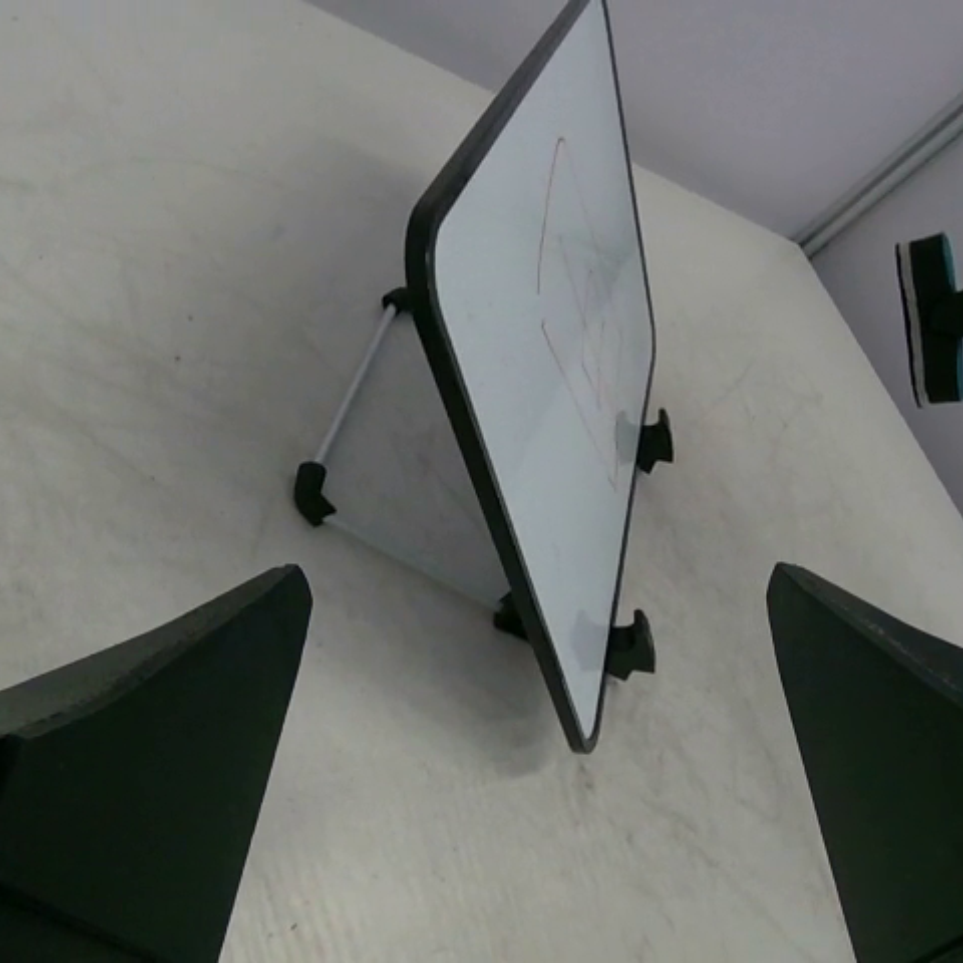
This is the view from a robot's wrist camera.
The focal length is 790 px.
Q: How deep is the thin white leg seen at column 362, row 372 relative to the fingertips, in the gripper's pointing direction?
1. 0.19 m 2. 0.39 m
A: 1
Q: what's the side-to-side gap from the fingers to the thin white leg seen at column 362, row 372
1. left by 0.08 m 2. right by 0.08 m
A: 1
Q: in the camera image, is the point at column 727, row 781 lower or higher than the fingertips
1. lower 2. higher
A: 1
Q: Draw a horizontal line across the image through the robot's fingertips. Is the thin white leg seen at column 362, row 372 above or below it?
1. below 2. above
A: 2
